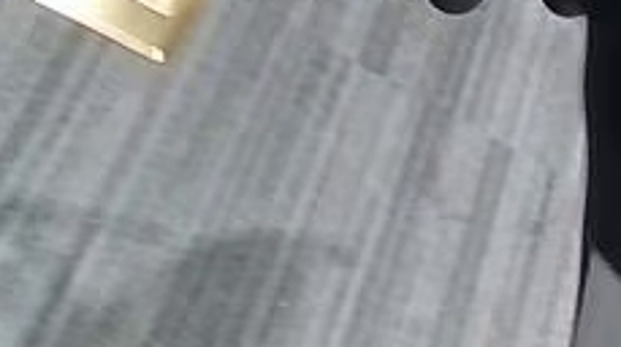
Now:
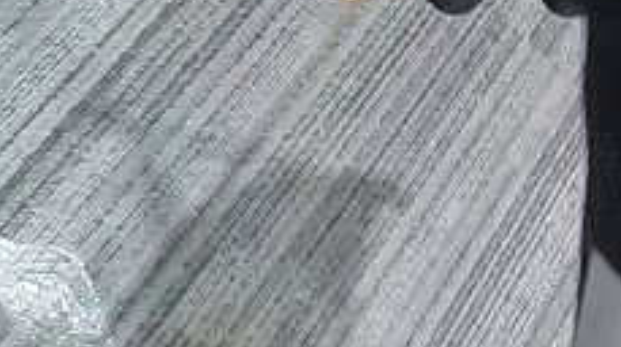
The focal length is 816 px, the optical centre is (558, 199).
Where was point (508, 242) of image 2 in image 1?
[386, 270]
